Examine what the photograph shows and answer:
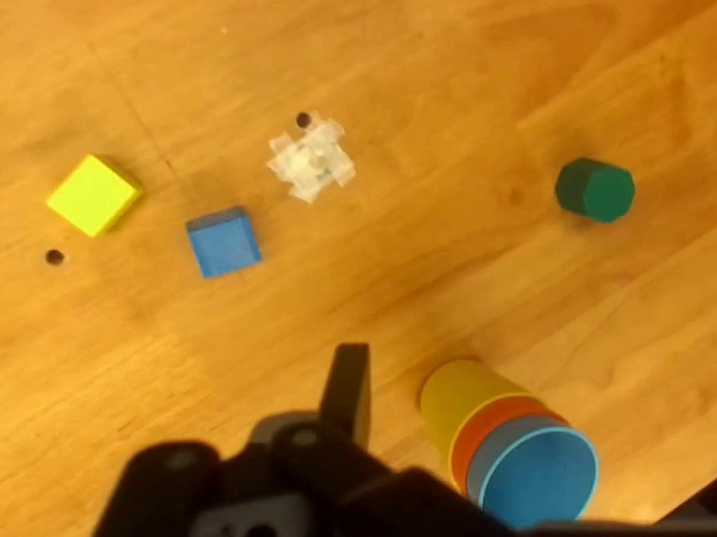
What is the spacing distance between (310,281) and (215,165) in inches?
3.62

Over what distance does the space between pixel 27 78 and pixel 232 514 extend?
1.105ft

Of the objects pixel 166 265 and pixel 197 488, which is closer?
pixel 197 488

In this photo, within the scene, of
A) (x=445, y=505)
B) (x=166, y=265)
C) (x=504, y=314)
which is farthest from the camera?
(x=504, y=314)

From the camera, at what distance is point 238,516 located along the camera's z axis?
0.112 meters

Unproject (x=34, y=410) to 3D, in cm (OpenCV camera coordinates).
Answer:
(-18.9, 8.4, 42.6)

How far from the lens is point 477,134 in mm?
449

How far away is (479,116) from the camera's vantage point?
445 millimetres

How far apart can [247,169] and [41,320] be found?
0.145 m

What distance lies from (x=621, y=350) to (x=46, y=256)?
40.3 cm

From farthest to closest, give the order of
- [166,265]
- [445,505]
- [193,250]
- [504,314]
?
[504,314], [166,265], [193,250], [445,505]

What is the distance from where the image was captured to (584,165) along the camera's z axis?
45.2 centimetres

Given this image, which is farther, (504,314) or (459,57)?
(504,314)

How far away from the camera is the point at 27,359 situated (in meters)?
0.417

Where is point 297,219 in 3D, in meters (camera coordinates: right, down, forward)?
(-0.037, -0.030, 0.435)

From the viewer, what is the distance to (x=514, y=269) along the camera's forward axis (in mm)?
482

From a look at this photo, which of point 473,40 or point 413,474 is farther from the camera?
point 473,40

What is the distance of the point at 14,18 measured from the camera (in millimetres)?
371

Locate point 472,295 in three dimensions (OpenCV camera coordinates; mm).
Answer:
(80, 19, 479)

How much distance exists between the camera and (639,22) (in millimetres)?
456

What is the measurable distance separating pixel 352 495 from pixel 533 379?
440 millimetres

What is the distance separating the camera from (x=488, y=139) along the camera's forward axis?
1.482 feet

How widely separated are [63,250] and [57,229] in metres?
0.012
